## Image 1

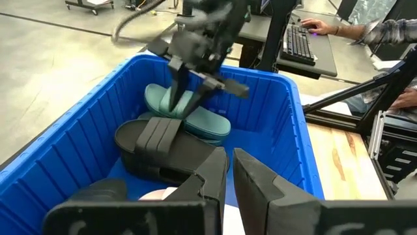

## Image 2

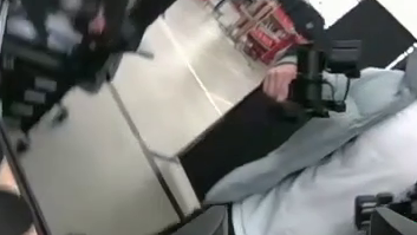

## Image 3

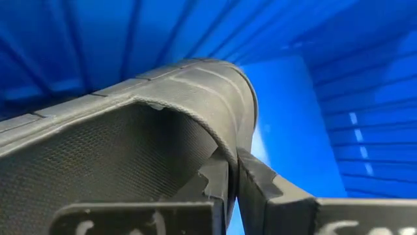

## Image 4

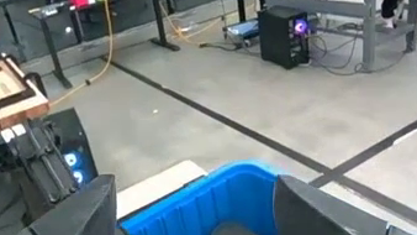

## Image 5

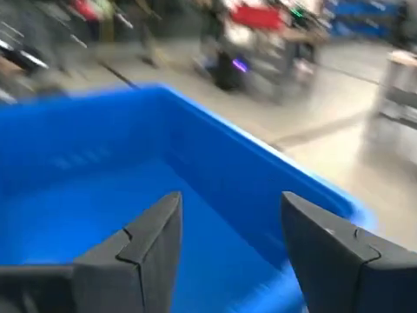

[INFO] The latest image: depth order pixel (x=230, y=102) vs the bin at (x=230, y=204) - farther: pixel (x=230, y=102)
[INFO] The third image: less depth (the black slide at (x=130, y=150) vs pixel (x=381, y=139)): black slide at (x=130, y=150)
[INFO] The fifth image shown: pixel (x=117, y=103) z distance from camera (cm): 61.5
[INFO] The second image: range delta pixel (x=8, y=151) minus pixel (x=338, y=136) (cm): -18.0
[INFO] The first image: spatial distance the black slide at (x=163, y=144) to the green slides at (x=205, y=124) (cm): 15.5
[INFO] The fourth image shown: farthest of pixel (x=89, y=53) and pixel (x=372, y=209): pixel (x=89, y=53)
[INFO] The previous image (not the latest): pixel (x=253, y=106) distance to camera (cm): 322.7
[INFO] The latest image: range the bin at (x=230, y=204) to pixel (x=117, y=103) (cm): 32.3
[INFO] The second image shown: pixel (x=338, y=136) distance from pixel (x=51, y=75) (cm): 60.4
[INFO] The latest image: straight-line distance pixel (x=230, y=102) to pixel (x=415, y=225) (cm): 226.4
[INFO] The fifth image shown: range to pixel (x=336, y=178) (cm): 223.6
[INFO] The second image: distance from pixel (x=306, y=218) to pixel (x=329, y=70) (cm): 31.3
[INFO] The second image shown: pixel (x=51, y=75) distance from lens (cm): 84.1
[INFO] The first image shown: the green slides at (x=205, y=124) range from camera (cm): 58.4
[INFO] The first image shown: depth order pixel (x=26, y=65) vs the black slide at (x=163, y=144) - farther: pixel (x=26, y=65)
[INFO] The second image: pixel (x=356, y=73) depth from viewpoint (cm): 75.9
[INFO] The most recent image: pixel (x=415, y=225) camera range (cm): 182.9
